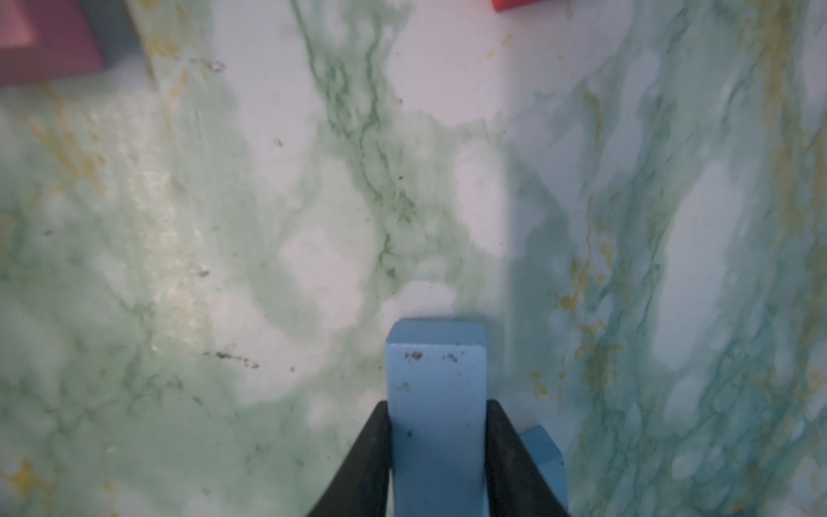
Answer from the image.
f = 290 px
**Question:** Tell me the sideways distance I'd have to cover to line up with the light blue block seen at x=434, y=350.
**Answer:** Right: 1 millimetre.

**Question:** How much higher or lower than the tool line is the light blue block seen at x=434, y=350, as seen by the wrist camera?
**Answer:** Up: 31 millimetres.

